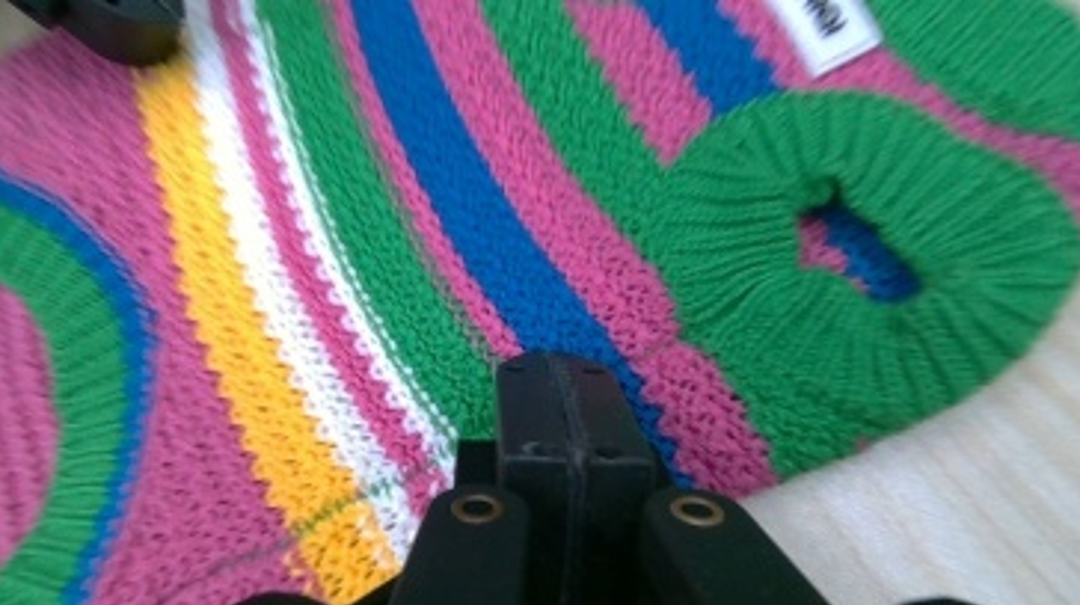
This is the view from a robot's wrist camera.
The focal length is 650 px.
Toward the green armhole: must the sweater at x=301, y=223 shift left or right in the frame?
Right.

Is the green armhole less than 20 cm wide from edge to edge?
Yes.

